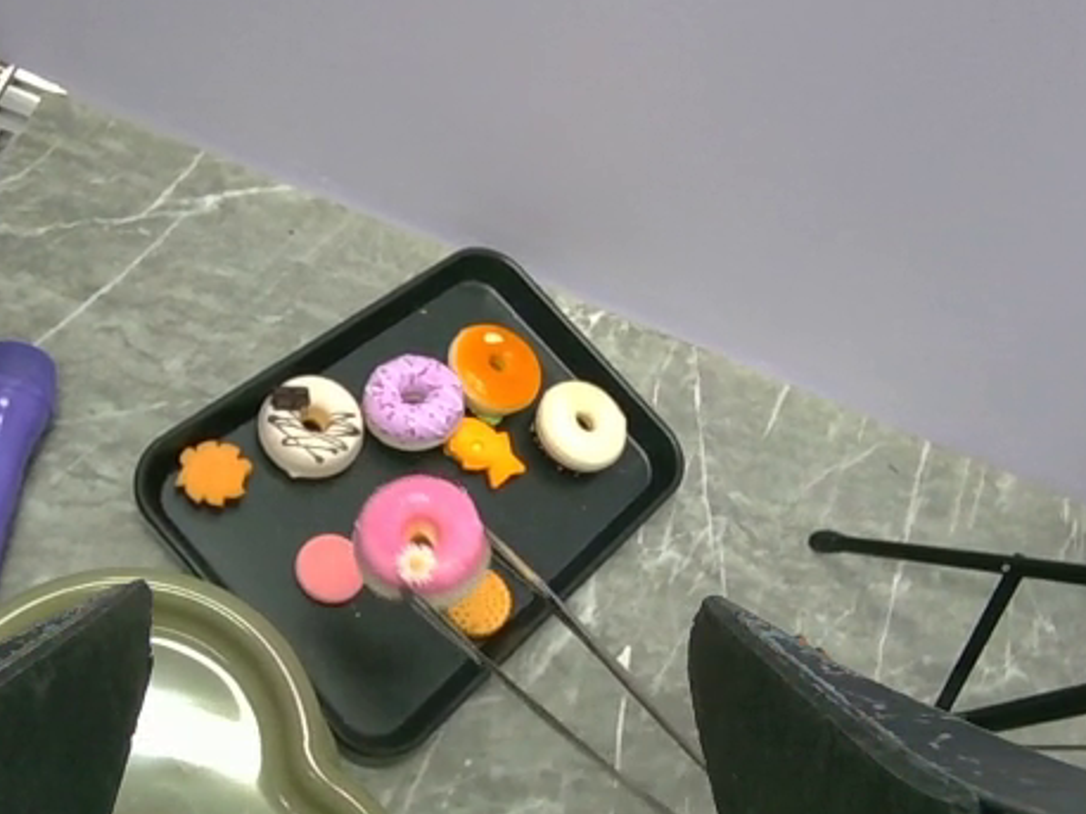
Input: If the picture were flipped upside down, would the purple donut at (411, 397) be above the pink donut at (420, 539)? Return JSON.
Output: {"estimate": "no"}
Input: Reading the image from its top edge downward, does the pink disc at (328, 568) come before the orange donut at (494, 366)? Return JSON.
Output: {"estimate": "no"}
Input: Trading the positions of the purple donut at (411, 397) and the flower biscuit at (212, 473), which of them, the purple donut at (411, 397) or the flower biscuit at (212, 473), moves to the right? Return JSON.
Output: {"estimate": "the flower biscuit"}
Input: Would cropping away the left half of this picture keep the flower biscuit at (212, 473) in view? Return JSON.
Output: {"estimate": "no"}
